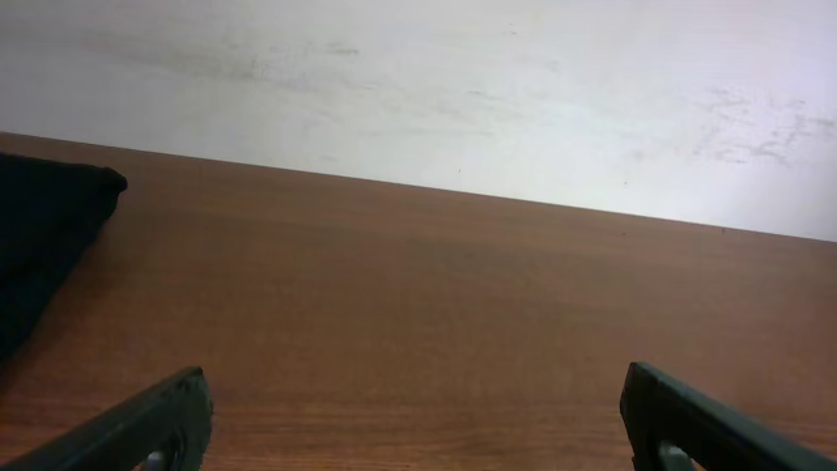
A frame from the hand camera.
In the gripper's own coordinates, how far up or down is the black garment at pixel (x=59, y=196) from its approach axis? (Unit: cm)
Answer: 4.7cm down
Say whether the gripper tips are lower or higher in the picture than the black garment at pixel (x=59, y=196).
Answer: lower
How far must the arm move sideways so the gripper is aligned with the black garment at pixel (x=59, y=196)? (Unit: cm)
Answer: 28.7cm to the left
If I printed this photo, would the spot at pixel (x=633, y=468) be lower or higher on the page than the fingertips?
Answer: lower
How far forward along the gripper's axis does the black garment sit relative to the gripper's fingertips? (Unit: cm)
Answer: 24.4cm
